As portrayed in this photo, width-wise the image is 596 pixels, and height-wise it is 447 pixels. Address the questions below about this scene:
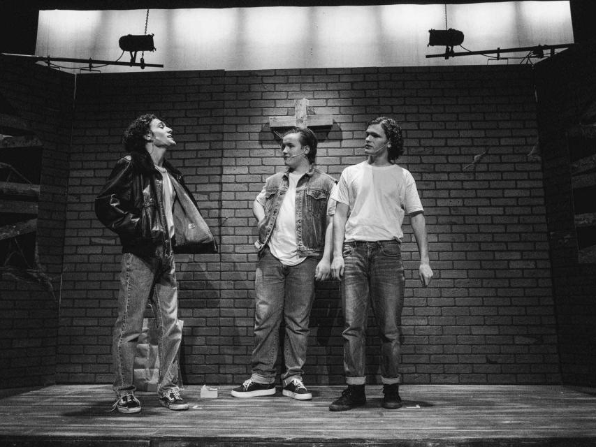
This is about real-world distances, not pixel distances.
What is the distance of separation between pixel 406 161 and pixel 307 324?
1921mm

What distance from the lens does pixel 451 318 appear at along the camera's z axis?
421cm

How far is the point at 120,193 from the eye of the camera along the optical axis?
9.69ft

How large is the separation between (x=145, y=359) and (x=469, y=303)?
2.96m

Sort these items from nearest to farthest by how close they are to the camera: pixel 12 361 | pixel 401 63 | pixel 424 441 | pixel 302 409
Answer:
pixel 424 441, pixel 302 409, pixel 12 361, pixel 401 63

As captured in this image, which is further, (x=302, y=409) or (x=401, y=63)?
(x=401, y=63)

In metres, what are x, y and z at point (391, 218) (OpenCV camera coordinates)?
(0.66, -0.04, 3.22)

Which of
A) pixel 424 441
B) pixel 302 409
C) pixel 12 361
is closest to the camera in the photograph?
pixel 424 441

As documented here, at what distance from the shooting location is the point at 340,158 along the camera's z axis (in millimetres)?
4479

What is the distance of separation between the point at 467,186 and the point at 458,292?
104 cm

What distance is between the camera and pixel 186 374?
414cm

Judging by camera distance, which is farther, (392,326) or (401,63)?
(401,63)

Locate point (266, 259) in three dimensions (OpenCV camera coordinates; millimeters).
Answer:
(-260, 297, 3737)

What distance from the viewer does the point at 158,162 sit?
329 cm

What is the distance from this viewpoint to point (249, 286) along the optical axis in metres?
4.31

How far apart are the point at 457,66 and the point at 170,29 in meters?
3.16

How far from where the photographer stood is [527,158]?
4.44m

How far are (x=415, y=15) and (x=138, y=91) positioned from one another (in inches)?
123

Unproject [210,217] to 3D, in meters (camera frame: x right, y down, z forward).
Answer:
(-0.85, -0.06, 4.40)

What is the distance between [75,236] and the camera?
4.42 metres

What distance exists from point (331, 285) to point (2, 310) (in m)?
2.92

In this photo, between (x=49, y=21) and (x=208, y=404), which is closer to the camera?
(x=208, y=404)

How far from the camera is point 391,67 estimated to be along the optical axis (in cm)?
461
